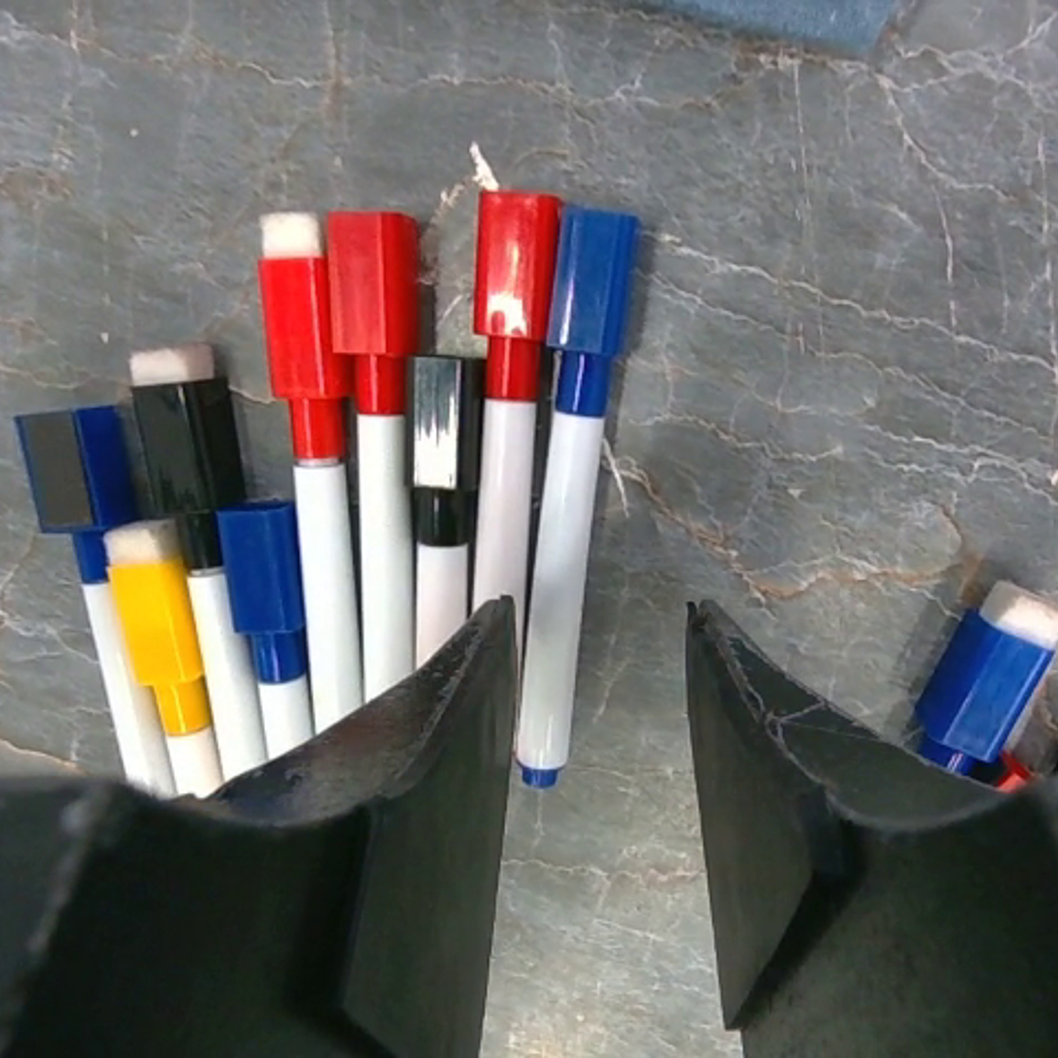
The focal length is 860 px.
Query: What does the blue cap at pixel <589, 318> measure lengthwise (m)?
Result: 0.032
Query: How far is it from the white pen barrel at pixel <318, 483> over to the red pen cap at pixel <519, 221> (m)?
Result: 0.058
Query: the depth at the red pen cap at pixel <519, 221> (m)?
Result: 0.138
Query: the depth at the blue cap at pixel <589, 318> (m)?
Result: 0.140
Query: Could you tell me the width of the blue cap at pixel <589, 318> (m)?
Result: 0.012
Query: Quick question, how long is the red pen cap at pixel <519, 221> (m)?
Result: 0.033
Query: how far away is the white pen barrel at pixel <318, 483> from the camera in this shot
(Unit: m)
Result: 0.154
